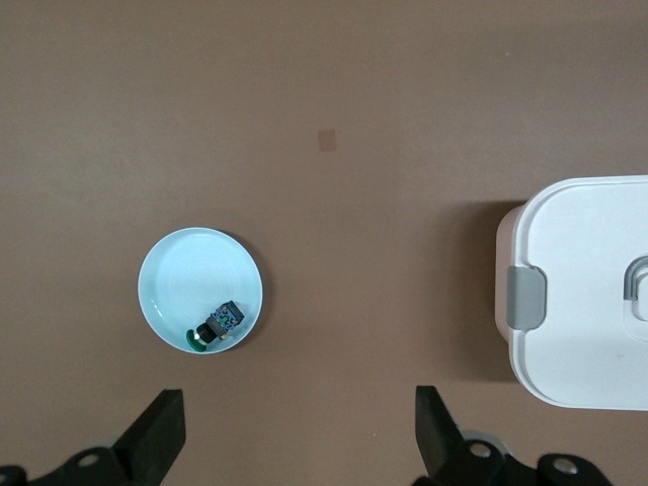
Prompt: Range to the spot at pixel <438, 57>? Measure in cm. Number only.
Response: 52.3

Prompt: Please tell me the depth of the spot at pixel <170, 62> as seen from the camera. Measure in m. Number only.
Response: 0.553

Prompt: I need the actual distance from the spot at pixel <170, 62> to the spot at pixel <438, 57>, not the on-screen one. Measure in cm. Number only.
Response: 37.4

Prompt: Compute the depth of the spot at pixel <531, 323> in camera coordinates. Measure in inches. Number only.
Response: 15.5

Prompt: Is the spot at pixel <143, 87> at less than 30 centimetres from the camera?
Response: No.

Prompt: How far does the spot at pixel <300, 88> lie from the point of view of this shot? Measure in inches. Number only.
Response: 21.3

